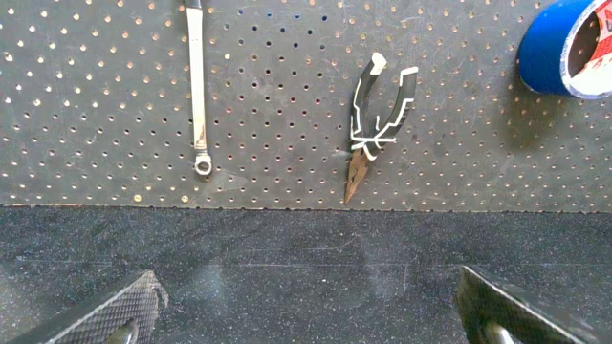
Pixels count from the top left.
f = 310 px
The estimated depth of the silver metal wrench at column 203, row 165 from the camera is 34.3 centimetres.
